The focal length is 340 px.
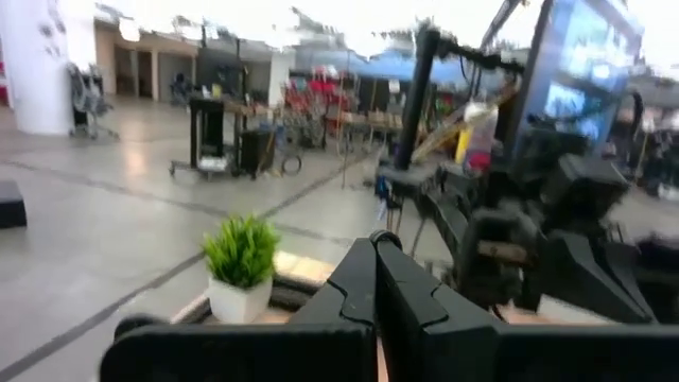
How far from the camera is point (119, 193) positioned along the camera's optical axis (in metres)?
3.15

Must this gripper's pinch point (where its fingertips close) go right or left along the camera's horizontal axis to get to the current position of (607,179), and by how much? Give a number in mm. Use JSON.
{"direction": "right", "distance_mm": 207}

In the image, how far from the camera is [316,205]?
3506mm

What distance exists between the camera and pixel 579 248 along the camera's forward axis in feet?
0.86

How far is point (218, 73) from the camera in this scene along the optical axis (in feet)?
11.85

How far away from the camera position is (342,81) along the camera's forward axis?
16.488 ft

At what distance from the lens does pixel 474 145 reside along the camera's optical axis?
1124 mm

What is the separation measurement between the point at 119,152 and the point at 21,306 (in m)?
3.26

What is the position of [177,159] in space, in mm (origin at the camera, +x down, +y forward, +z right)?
(-444, 4415, -2127)

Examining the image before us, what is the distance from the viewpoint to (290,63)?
499.8 cm

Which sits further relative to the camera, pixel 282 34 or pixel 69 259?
pixel 282 34

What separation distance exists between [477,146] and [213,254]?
0.93 meters

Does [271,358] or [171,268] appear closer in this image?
[271,358]

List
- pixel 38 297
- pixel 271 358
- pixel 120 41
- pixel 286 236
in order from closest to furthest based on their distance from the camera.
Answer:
pixel 271 358, pixel 38 297, pixel 286 236, pixel 120 41

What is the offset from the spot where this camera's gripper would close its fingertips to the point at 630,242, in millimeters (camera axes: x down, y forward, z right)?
(21, 169, 226)

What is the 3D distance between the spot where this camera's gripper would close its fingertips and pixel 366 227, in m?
3.03

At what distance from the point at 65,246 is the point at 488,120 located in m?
2.59

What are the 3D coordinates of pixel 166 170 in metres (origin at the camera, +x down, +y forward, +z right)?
(-0.276, 3.964, -2.047)

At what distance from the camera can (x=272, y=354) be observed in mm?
36

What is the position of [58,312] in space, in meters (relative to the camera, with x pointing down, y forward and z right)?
(0.578, 1.657, -1.384)

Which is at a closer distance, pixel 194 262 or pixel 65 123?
pixel 194 262

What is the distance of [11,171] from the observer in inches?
131.35

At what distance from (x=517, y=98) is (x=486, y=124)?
16.67 inches

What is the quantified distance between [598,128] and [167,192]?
339.8cm

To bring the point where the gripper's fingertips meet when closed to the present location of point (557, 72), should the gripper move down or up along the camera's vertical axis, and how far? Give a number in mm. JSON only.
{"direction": "up", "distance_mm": 275}

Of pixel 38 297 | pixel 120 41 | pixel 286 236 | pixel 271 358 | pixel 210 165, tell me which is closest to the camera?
pixel 271 358

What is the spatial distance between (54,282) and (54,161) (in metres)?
2.63
